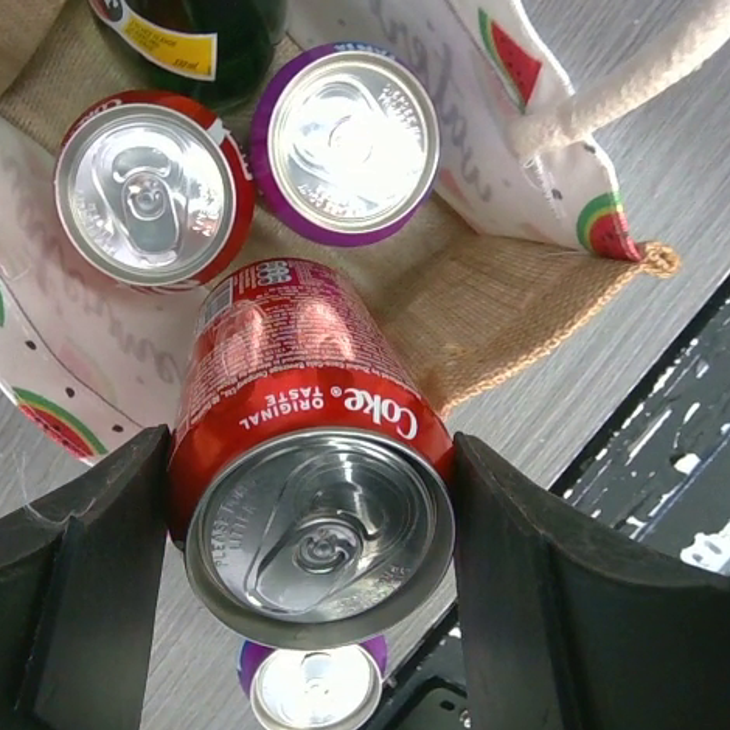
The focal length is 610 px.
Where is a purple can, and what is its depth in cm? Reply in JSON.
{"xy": [344, 143], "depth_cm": 18.9}
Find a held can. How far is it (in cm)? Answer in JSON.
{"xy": [316, 691], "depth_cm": 24.8}
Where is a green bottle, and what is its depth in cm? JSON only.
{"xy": [185, 31], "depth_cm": 17.5}
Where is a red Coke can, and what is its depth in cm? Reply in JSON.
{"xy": [311, 451], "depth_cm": 11.2}
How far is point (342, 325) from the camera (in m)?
0.145
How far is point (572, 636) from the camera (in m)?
0.073
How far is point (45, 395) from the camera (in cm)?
18.2
